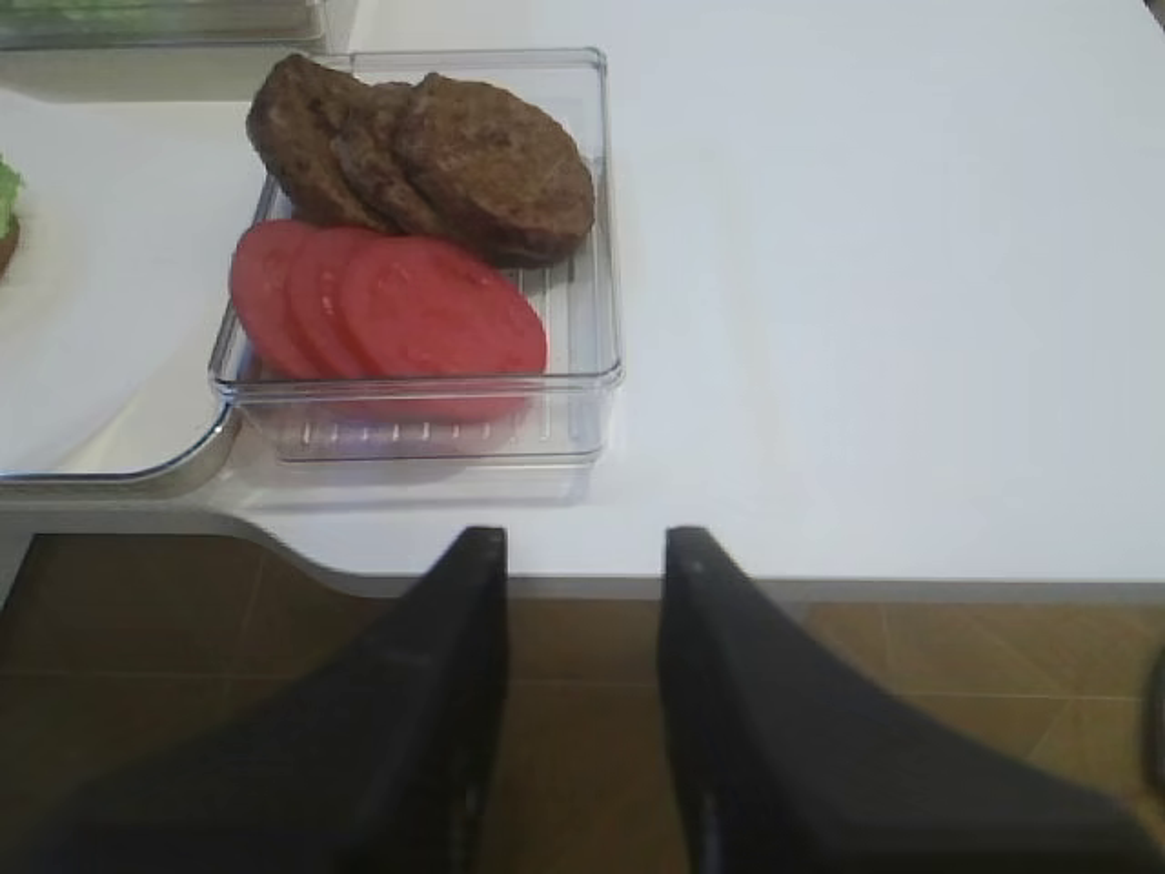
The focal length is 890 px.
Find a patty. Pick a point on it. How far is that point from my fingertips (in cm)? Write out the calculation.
Where the fingertips would meet: at (584, 591), depth: about 12.2 cm
Patty: at (496, 164), depth: about 36.5 cm
Forward = object depth - fingertip depth = 36.5 - 12.2 = 24.3 cm
Right of the fingertips: about -3.7 cm
Down from the fingertips: about -12.6 cm
Total distance = sqrt(forward^2 + right^2 + down^2) = sqrt(24.3^2 + (-3.7)^2 + (-12.6)^2) = 27.6 cm
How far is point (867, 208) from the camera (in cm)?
40.9
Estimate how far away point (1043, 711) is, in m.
1.116
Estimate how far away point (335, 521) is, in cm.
31.0
